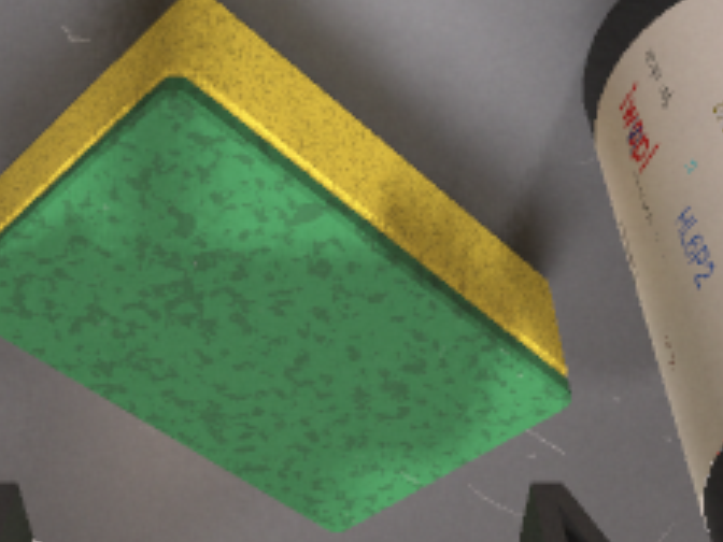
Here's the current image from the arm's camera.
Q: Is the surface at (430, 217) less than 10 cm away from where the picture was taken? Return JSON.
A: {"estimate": false}
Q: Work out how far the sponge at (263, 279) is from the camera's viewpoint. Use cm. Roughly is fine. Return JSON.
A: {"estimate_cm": 19}
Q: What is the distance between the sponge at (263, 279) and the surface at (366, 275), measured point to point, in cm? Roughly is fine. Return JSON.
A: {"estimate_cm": 2}
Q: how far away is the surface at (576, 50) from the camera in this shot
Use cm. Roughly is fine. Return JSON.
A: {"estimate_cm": 20}
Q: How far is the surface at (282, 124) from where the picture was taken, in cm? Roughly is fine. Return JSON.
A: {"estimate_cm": 18}
